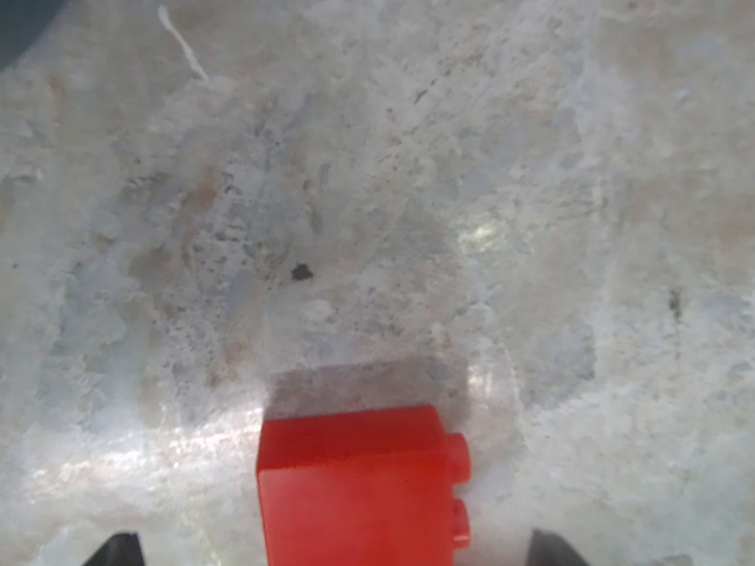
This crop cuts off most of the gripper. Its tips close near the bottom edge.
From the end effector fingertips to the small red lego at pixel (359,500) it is 0.013 m.
